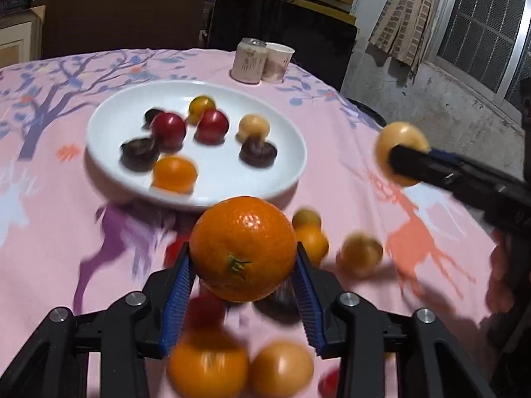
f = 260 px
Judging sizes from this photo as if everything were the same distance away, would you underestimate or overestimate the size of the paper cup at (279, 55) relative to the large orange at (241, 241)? Underestimate.
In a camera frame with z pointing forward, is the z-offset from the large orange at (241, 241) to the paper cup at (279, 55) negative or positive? Positive.
